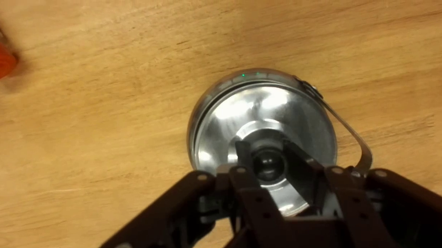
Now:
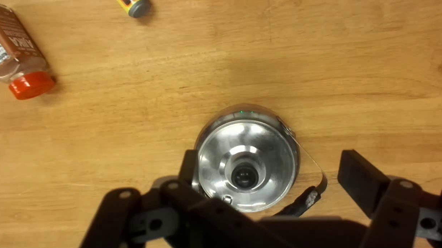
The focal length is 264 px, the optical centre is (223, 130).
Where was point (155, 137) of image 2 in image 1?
[154, 114]
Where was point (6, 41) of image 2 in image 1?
out of view
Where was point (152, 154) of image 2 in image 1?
[152, 137]
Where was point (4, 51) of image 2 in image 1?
out of view
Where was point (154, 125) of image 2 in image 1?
[151, 98]
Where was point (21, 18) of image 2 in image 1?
out of view
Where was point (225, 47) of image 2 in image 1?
out of view
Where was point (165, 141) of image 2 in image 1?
[167, 117]
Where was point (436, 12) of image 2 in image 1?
out of view
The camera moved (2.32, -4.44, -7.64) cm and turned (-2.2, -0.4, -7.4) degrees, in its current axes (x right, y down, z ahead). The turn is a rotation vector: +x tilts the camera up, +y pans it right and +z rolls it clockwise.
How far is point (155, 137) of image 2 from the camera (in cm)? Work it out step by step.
In image 1: (154, 114)
Lens distortion: small
With the camera's turn undone = (154, 114) rotated by (2.2, 0.4, 7.4) degrees = (159, 95)
Disparity in y = 95 - 137 = -42 px
Pixels from centre = 95 - 130 = -35 px
Depth = (focal length * move down - pixels from centre * move ahead) / disparity = (264 * (-4.44) - (-35) * (-7.64)) / (-42) = (-1172.16 - 267.4) / (-42) = -1439.56 / (-42) = 34.3 cm
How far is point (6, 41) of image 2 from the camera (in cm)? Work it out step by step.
In image 1: out of view, so can't triangulate
Estimated depth: about 29.3 cm
